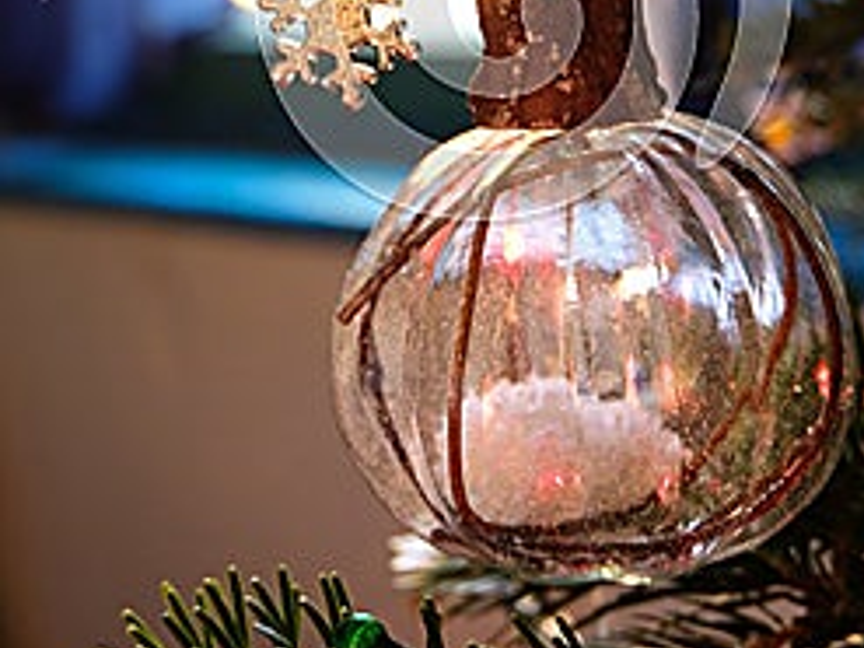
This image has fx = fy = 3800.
How far away from the viewer does the white snowflake ornament at (337, 29) sit? In cm, please.
Answer: 58.6 cm
the depth at the ornament metal cap? In cm, please.
Answer: 59.7 cm
